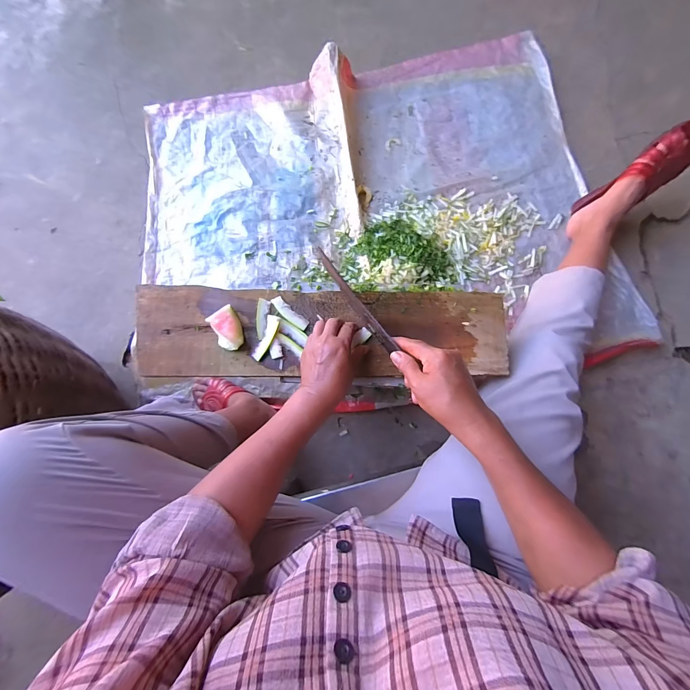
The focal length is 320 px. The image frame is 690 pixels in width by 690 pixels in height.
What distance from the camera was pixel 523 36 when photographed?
857 mm

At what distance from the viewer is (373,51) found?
909 mm

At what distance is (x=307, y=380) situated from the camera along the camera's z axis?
0.450m

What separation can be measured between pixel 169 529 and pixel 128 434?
5.22 inches

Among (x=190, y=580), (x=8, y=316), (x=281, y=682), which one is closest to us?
(x=281, y=682)

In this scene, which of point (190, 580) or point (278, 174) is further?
point (278, 174)

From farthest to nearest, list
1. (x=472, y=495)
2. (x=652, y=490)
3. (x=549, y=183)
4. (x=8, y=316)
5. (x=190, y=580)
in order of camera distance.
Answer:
(x=549, y=183) → (x=652, y=490) → (x=8, y=316) → (x=472, y=495) → (x=190, y=580)

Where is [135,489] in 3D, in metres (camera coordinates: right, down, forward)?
(-0.208, 0.144, 0.321)

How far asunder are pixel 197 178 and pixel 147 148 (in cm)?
18.5

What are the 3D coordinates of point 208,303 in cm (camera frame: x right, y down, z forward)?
(-23.8, -7.2, 56.4)

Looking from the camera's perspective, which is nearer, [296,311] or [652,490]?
[296,311]

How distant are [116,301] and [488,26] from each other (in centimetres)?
125.4

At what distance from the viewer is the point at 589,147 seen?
798 millimetres

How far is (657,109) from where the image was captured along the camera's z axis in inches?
31.54

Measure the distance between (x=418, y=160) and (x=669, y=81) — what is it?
2.245 feet

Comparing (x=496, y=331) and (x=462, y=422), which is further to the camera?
(x=496, y=331)

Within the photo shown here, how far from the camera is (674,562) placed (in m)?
0.650

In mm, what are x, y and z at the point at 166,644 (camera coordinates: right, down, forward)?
(-113, 190, 206)

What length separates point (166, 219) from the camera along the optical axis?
32.91 inches

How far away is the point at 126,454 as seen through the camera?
1.087 ft

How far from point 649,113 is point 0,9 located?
1.933 metres

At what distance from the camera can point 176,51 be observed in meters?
0.943

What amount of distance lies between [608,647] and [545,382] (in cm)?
34.3
